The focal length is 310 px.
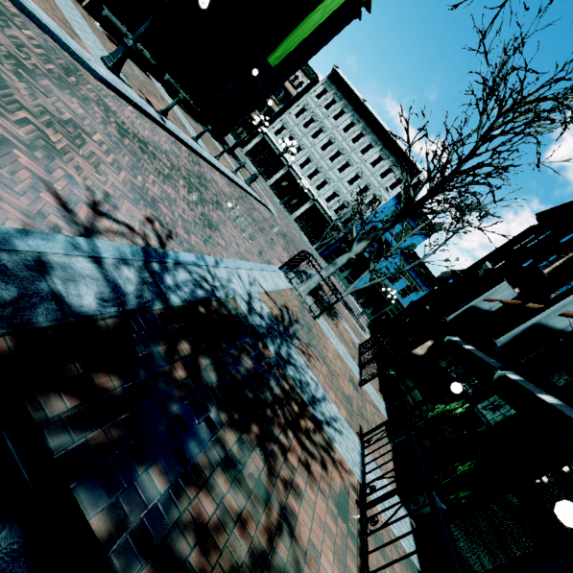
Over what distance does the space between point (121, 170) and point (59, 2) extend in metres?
7.08

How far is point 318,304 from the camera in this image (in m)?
11.8

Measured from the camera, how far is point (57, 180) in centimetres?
342

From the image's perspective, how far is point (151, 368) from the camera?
2711mm

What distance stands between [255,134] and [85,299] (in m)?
40.3

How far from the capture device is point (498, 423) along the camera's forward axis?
24.7 feet

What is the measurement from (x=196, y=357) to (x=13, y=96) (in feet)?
13.0

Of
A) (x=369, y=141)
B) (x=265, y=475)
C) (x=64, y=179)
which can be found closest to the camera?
(x=265, y=475)

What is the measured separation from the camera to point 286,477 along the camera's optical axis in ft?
11.2

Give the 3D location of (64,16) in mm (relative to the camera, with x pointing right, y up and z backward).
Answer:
(-5593, 6802, -7509)

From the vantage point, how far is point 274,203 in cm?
2780

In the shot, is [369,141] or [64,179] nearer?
[64,179]

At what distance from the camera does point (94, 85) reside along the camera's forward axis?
6.52 m

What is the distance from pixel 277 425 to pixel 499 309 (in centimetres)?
1348

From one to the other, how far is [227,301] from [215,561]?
336 centimetres

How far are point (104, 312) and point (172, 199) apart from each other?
4.19 meters

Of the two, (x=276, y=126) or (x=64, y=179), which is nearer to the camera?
(x=64, y=179)

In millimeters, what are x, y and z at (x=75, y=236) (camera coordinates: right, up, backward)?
(-2005, 476, -2872)

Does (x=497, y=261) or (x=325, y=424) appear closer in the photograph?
(x=325, y=424)

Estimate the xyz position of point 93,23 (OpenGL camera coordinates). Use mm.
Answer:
(-6452, 8793, -9974)

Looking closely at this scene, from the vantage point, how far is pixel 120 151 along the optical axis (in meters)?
5.49

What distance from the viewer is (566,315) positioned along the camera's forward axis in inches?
315

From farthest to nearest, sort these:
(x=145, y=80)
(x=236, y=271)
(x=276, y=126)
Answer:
(x=276, y=126)
(x=145, y=80)
(x=236, y=271)
